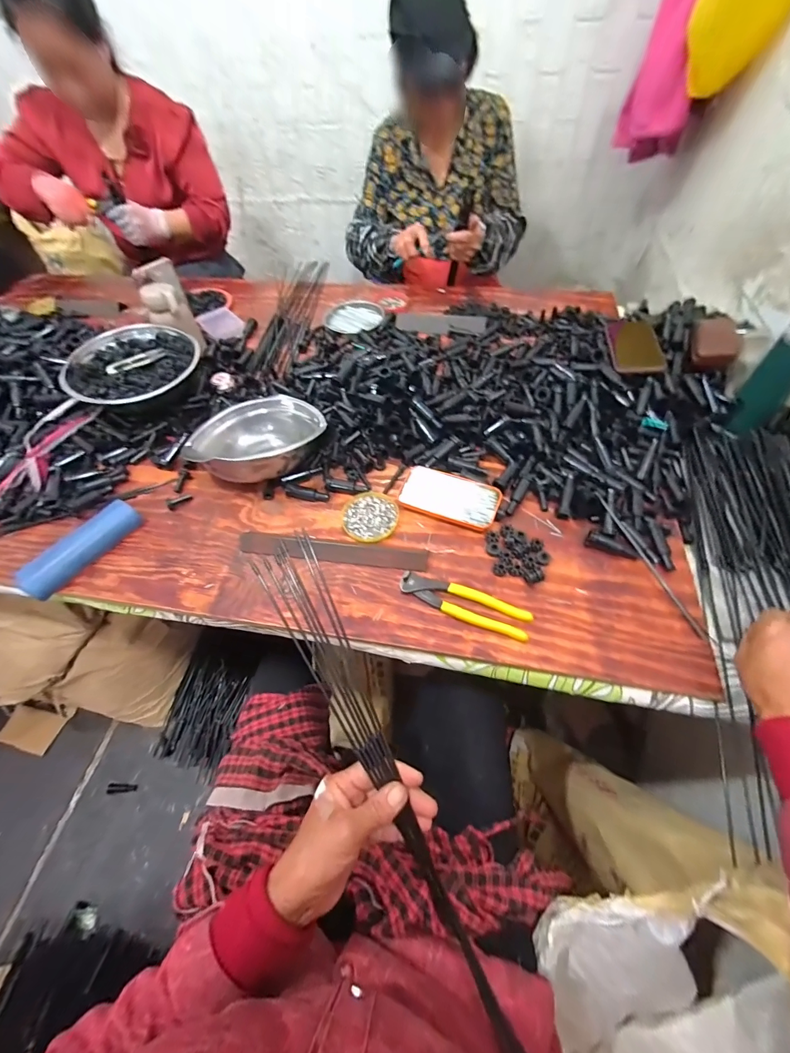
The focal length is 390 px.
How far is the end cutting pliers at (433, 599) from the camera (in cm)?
49.4
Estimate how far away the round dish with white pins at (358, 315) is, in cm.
90.3
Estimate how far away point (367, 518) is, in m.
0.58
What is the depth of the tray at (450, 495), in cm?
58.1
